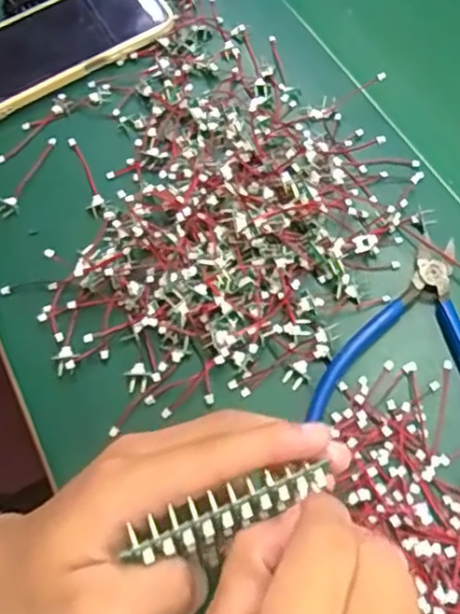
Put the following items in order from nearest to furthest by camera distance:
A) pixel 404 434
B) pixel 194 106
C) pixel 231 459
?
pixel 231 459
pixel 404 434
pixel 194 106

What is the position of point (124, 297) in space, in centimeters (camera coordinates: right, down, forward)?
(-6.4, -0.8, 41.2)

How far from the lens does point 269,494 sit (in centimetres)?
26.2

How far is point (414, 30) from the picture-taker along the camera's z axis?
964 millimetres

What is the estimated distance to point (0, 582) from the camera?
269mm

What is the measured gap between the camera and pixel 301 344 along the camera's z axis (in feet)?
1.298

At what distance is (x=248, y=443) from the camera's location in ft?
0.861

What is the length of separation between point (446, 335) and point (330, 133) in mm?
158

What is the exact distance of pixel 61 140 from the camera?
1.515ft

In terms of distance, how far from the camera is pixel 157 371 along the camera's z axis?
15.61 inches

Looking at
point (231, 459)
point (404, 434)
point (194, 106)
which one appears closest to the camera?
point (231, 459)

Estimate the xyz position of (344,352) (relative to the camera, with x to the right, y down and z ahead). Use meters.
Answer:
(0.066, 0.023, 0.387)

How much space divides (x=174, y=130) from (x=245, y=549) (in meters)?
0.288

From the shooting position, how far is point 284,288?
406 millimetres

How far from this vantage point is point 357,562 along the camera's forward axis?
0.225 meters

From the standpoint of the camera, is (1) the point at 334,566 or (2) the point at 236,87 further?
(2) the point at 236,87

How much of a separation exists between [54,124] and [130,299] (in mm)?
154

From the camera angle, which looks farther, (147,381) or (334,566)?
(147,381)

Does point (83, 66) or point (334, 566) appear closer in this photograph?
point (334, 566)

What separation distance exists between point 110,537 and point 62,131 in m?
0.304

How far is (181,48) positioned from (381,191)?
0.614 ft

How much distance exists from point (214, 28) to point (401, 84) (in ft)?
1.932

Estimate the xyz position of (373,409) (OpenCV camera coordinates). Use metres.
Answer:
(0.080, 0.054, 0.382)
